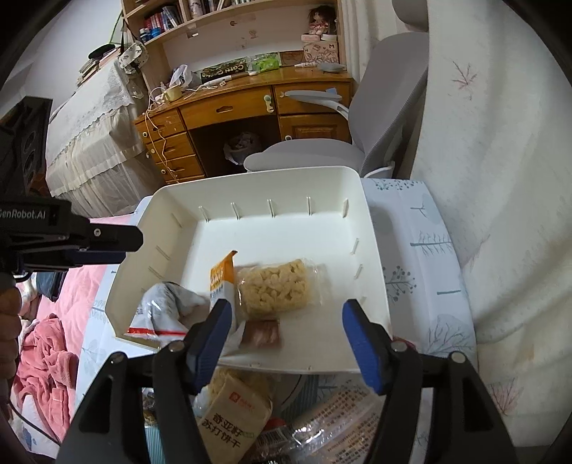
Compared with the beige cracker packet at (232, 418), does the puffed rice packet at (275, 289) have more room between it and the photo's top edge?
=> no
Which of the puffed rice packet at (275, 289) or the beige cracker packet at (232, 418) sits with a smaller gap to the image's upper border?
=> the puffed rice packet
Suppose you list the objects from nearest to farthest relative to the camera. Is the beige cracker packet at (232, 418) listed later than the puffed rice packet at (275, 289)?
=> no
